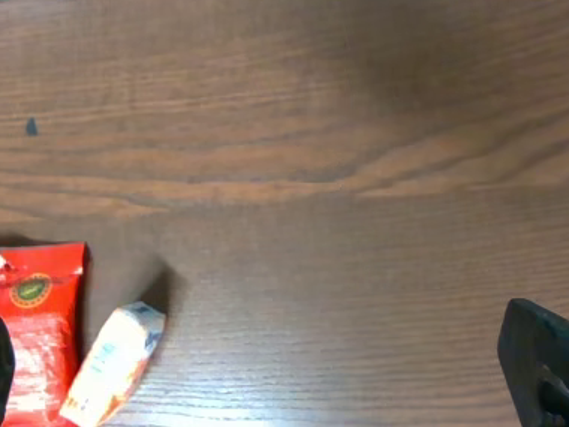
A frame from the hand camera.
The packet at (11, 282) lies ahead of the gripper tips, along the gripper axis, by 21.0 centimeters.
Taken left-right from the claw, the packet at (11, 282) is located 16.8 centimeters to the left.
